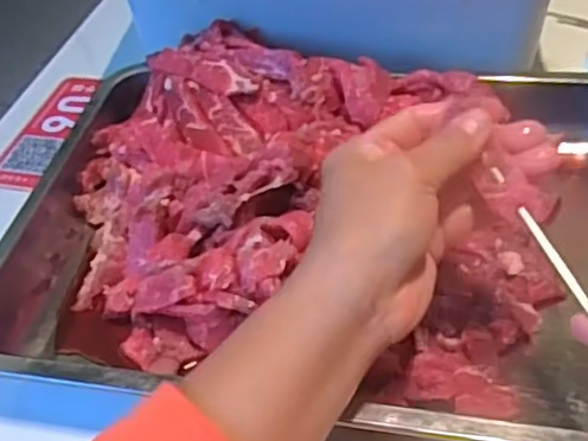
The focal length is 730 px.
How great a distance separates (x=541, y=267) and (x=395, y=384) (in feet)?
0.402

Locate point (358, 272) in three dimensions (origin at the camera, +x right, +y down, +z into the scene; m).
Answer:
(0.026, 0.021, 0.301)

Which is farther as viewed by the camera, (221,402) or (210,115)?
(210,115)

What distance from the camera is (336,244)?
308 mm

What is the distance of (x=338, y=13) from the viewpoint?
0.546 metres

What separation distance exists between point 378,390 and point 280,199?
122 mm

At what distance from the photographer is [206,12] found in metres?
0.553

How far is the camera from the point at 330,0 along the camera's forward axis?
0.542 metres

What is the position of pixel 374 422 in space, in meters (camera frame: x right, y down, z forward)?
(0.037, 0.093, 0.336)

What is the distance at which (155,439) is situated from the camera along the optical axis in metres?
0.284

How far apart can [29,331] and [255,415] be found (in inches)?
7.71

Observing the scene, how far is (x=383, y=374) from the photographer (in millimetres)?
391

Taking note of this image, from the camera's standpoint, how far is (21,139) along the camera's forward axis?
1.910ft

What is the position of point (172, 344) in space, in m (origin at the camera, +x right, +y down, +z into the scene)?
(-0.070, 0.071, 0.414)

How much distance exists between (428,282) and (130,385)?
155mm

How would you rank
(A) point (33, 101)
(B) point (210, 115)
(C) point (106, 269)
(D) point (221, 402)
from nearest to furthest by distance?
(D) point (221, 402) < (C) point (106, 269) < (B) point (210, 115) < (A) point (33, 101)

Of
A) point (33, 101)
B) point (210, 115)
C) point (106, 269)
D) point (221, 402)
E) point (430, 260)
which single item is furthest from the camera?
point (33, 101)

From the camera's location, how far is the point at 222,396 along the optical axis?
0.953 ft

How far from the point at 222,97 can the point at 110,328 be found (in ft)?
0.591

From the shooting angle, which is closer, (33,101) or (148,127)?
(148,127)

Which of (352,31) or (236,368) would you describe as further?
(352,31)

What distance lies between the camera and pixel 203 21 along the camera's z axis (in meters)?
0.557

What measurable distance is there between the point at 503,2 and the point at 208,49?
0.206m
